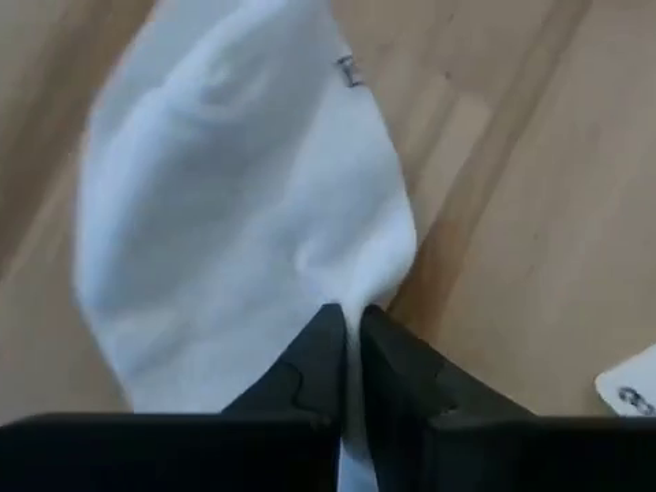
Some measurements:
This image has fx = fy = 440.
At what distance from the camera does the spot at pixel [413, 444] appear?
Approximately 64 millimeters
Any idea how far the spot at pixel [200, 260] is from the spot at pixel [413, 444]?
Approximately 66 millimeters
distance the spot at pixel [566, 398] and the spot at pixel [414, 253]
Approximately 65 millimeters
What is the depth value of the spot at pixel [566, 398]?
Approximately 127 millimeters
